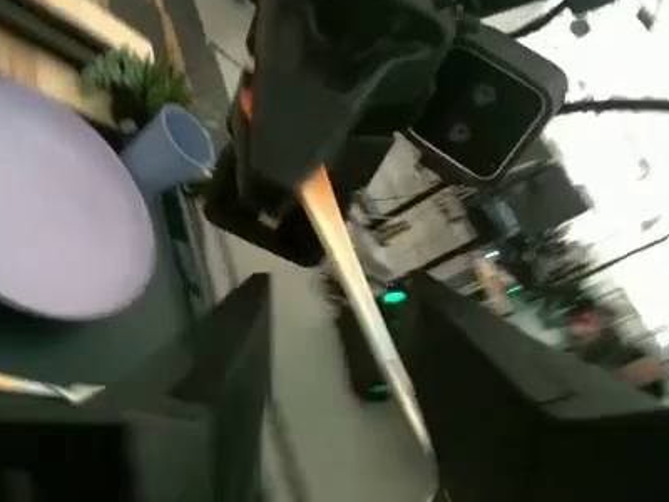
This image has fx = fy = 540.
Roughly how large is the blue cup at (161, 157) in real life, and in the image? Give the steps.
True size ≈ 11.0 cm
Opposite edges: (133, 175), (204, 130)
Apparent size = √((204 - 133)² + (175 - 130)²) = 84 px
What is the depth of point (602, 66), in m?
3.43
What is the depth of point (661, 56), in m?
3.32
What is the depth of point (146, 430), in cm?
4.0
